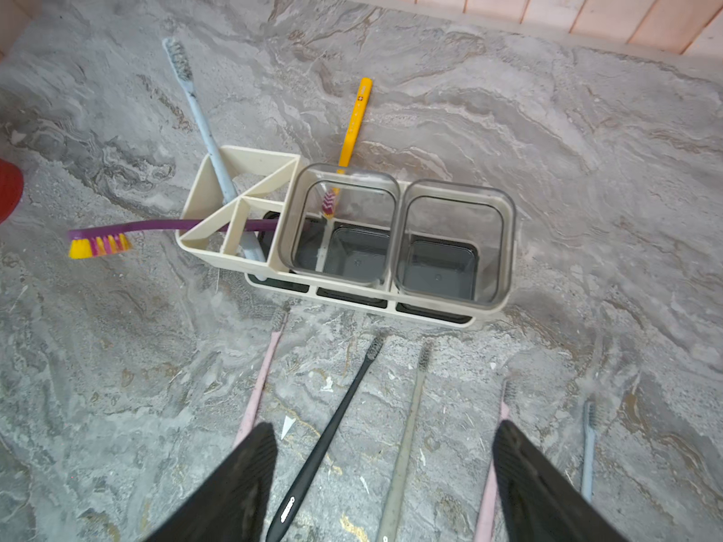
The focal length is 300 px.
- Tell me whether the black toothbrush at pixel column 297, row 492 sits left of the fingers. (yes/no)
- yes
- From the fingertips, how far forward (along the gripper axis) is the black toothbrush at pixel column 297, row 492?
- approx. 91 millimetres
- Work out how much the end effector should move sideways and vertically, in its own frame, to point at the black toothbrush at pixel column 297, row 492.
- left 79 millimetres; down 192 millimetres
